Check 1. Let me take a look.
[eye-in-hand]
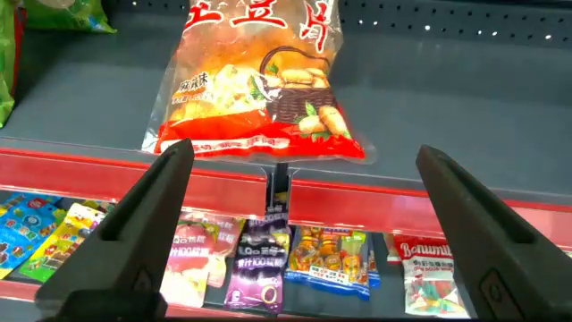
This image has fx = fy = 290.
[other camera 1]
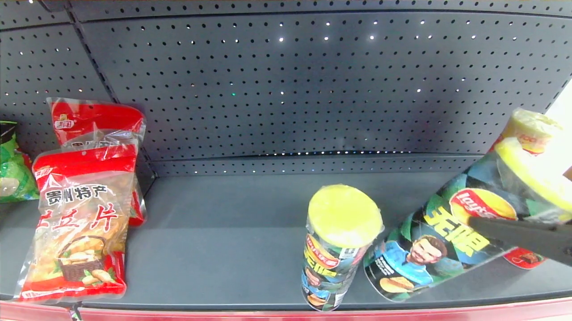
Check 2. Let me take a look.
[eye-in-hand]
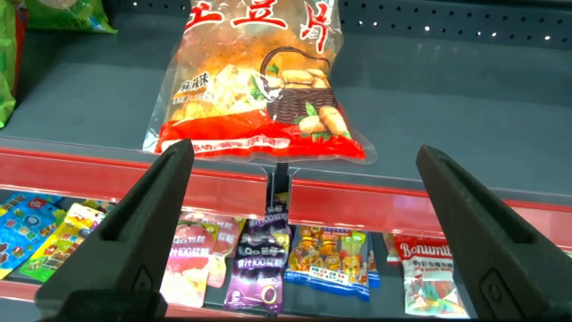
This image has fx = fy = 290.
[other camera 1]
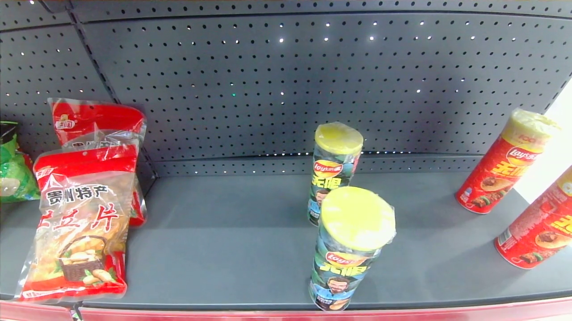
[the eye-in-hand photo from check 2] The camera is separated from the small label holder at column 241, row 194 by 26 centimeters.
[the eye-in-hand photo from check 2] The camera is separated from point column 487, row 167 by 26 centimeters.
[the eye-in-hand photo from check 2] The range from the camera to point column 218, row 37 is 26 centimeters.
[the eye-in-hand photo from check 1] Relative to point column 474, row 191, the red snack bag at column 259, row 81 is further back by 14 centimeters.
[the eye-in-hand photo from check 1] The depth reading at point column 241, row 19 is 25 centimeters.
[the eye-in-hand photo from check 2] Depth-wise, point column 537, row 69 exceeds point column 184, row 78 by 12 centimeters.
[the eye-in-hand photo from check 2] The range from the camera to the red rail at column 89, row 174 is 27 centimeters.
